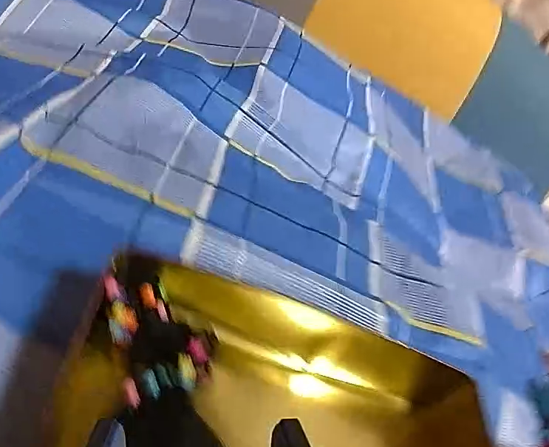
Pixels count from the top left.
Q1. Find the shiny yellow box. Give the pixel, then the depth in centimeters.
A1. (355, 385), 31.0 centimeters

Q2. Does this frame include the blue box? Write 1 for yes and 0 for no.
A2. 0

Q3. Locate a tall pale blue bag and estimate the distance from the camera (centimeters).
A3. No tall pale blue bag in view, so I can't say.

